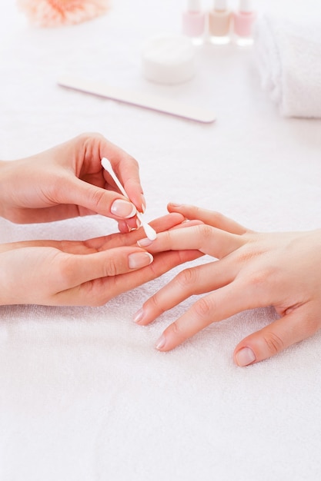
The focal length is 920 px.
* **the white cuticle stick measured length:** 7 centimetres.
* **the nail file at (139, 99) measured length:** 16 centimetres.
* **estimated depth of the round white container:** 95 centimetres.
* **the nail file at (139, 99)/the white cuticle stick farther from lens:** The nail file.
